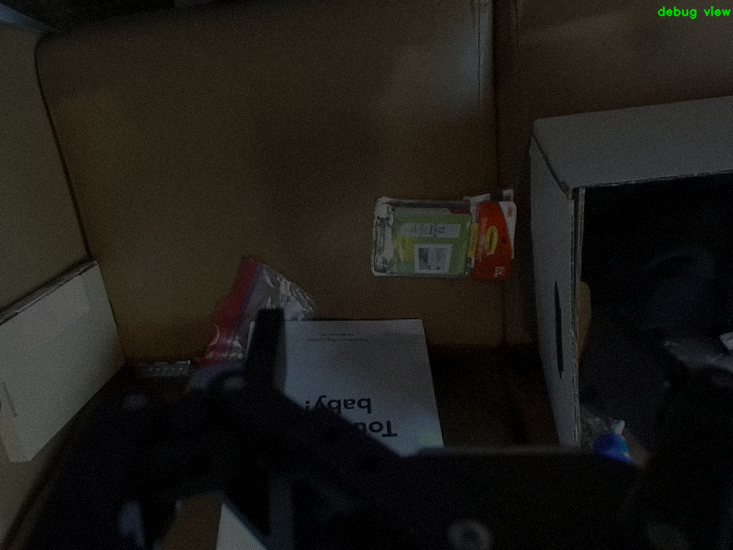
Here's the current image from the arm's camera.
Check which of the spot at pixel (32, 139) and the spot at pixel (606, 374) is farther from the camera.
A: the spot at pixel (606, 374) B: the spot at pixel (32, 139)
B
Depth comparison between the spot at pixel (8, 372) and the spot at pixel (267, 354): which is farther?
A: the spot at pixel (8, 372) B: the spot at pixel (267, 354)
A
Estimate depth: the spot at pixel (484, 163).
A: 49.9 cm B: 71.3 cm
B
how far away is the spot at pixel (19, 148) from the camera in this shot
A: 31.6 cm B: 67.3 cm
B
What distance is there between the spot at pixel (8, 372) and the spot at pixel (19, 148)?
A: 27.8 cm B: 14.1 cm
A
